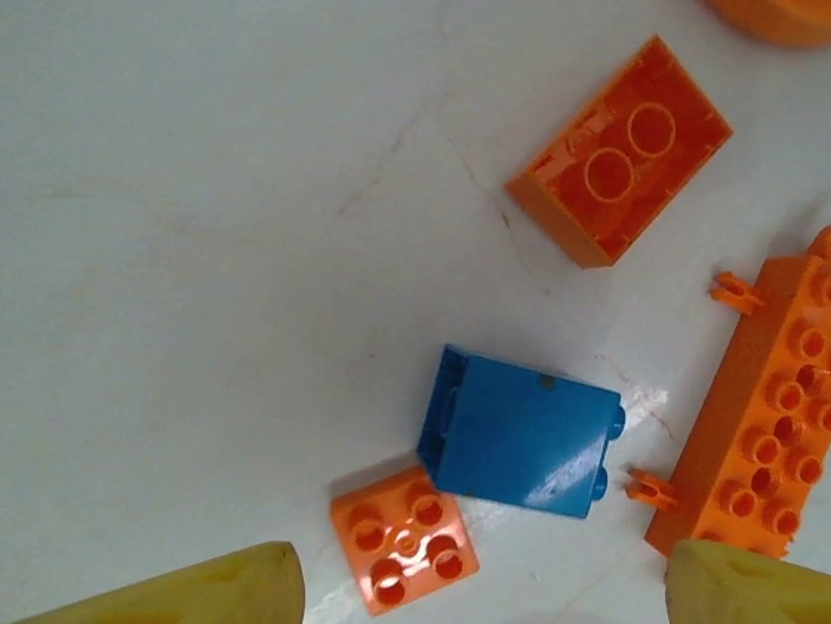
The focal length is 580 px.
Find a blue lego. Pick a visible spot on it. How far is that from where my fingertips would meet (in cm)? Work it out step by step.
Where the fingertips would meet: pixel (484, 571), depth ≈ 9.4 cm
Blue lego: pixel (514, 436), depth ≈ 13.2 cm
Ahead = object depth - fingertip depth = 13.2 - 9.4 = 3.8 cm
Right of the fingertips ≈ 0.7 cm
Down from the fingertips ≈ -1.6 cm
Distance = √(ahead² + right² + down²) = √(3.8² + 0.7² + (-1.6)²) = 4.2 cm
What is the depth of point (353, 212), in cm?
14.9
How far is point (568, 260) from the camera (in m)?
0.164
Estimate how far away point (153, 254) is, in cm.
14.0
